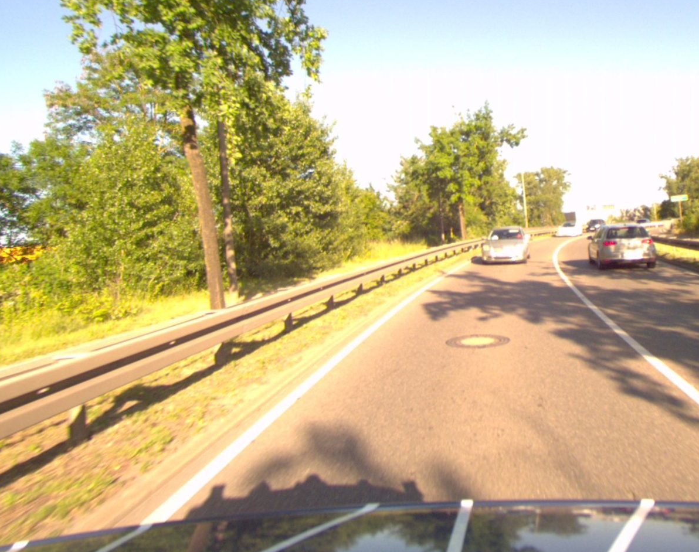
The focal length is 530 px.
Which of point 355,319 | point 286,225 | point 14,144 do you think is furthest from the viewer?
point 14,144

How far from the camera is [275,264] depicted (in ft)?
68.5

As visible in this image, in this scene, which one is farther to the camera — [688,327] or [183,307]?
[183,307]

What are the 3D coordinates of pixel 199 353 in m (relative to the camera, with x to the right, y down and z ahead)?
(-1.28, 0.70, 5.46)

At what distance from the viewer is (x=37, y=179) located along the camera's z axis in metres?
22.2

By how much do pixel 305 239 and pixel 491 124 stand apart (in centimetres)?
1357

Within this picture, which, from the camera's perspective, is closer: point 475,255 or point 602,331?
point 602,331

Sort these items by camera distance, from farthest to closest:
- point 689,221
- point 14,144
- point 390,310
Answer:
point 689,221, point 14,144, point 390,310

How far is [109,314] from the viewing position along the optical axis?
1237 cm

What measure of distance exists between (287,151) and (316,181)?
1471 mm

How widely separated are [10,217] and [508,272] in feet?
58.6

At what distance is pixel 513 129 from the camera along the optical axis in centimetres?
2881

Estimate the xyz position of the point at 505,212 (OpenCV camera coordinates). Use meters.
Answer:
(15.43, -6.13, 49.54)

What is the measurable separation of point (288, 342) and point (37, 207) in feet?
55.4

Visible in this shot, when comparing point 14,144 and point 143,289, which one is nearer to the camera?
point 143,289

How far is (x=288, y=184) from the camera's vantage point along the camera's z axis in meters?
19.8

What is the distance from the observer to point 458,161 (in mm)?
27755

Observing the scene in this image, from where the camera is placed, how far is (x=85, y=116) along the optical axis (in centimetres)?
3273

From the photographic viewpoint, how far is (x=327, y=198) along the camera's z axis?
2135 cm

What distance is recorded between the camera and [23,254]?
883 inches

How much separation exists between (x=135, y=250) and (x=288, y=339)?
34.2 feet

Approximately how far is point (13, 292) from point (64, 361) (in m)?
6.15

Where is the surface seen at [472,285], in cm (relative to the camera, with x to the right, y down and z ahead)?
(349, 27, 1435)
